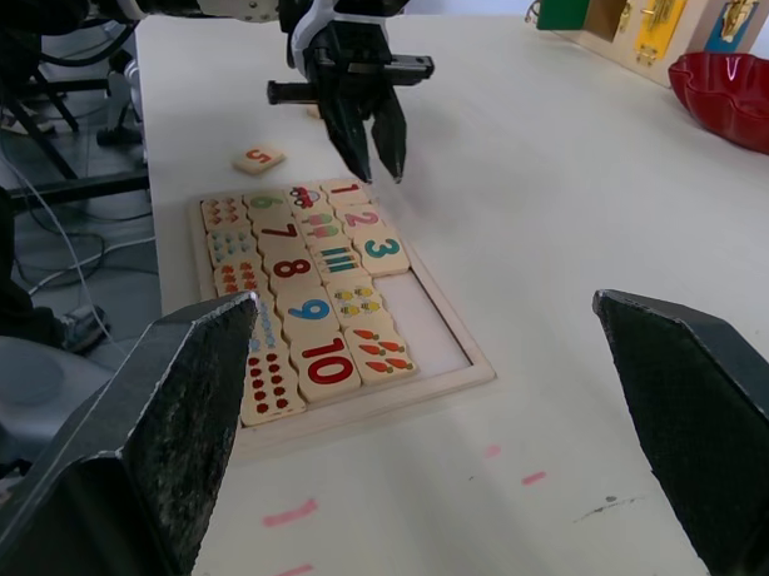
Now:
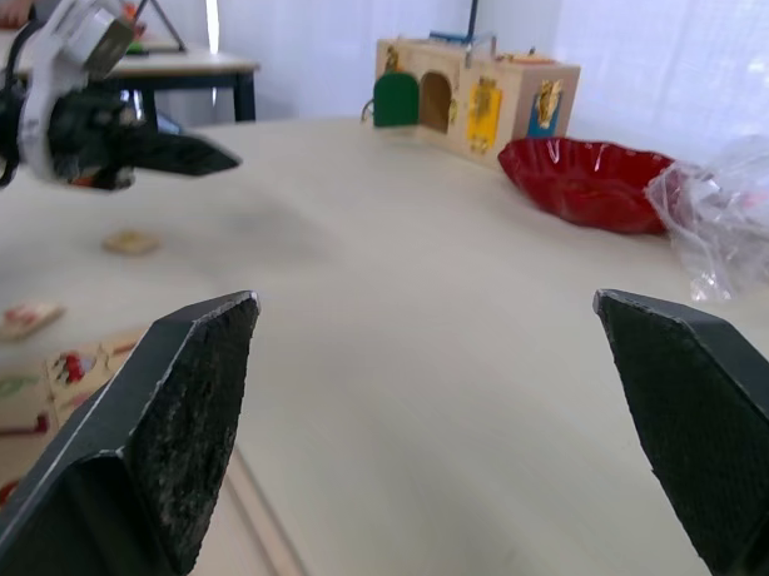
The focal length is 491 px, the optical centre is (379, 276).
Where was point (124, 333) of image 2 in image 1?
[336, 180]
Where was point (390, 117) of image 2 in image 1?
[554, 19]
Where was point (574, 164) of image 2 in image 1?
[752, 84]
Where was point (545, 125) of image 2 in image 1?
[728, 39]
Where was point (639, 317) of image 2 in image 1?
on the gripper
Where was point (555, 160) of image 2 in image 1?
[730, 78]
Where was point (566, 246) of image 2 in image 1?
[725, 164]
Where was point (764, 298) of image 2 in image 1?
out of view
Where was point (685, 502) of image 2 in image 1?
on the gripper
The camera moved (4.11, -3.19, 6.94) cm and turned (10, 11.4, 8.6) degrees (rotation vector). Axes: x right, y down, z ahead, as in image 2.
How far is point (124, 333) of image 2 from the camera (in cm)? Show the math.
Same point in image 1: (336, 180)
Lens distortion: small
With the camera's turn undone = (336, 180) rotated by (-10, -11.4, -8.6) degrees = (228, 280)
Shift in x = 228 - 124 = 104 px
Pixels from centre = 228 - 379 = -151 px
Depth = (focal length * move right - pixels from centre * move ahead) / shift = (491 * 4.11 - (-151) * 6.94) / 104 = (2018.01 - (-1047.94)) / 104 = 3065.95 / 104 = 29.5 cm
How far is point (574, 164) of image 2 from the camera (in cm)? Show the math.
Same point in image 1: (752, 84)
Lens distortion: too large to triangulate
Depth by eye ≈ 58.3 cm
